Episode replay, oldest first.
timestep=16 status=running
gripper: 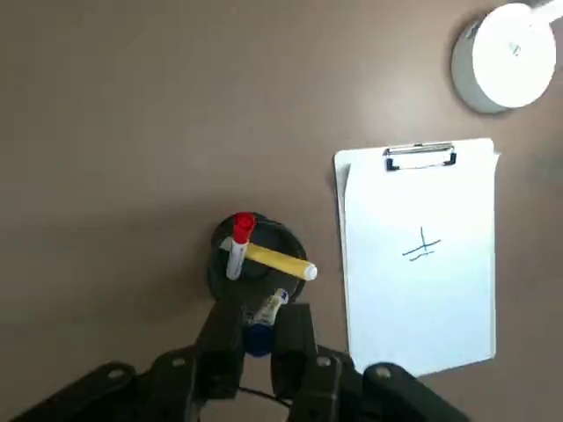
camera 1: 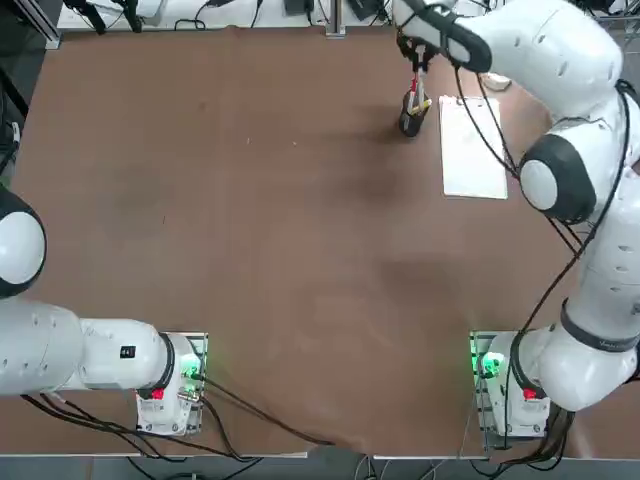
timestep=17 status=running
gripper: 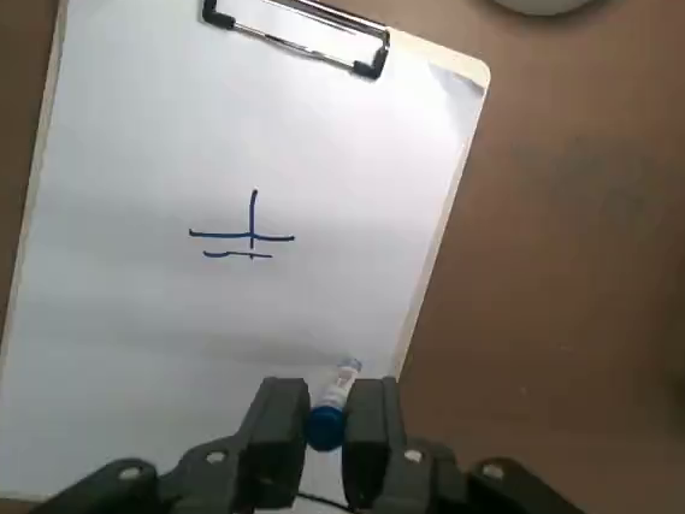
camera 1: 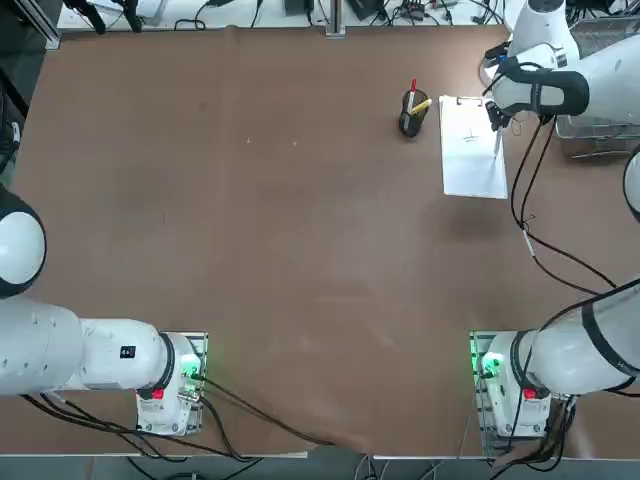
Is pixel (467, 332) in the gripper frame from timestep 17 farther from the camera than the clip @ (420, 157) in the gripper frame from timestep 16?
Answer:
no
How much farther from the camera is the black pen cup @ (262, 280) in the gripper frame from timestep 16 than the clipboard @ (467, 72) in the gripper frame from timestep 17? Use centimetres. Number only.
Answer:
13.2
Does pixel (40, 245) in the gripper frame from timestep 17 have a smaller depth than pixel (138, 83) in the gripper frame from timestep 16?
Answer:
yes
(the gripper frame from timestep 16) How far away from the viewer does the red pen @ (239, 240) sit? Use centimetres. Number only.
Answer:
27.8
